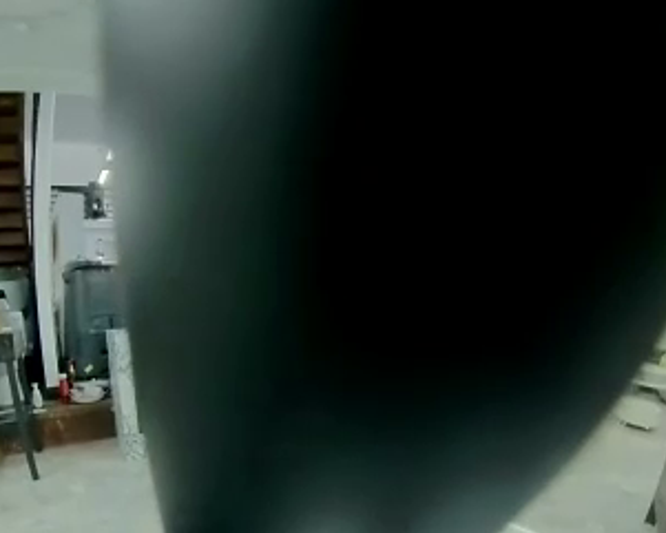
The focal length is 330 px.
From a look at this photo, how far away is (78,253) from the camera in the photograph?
2899 mm

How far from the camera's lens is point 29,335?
2.037 meters

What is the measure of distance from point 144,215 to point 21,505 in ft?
6.292

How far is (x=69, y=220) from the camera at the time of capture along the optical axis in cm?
287.3

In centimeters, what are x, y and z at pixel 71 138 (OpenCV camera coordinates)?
(-510.1, -310.4, 578.6)

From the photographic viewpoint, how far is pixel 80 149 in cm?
607.3

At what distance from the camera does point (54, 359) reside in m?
1.760

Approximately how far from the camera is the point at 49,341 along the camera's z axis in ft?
5.797

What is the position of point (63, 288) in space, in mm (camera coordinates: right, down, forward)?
(-2132, 41, 2156)

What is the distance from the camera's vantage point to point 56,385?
1.714 metres

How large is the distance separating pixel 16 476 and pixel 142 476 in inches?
31.00

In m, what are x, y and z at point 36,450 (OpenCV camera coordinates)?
(-1.919, 1.097, 1.373)

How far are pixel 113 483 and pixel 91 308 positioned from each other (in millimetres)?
1342

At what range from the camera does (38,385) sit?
1631mm

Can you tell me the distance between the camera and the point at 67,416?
1.568 m
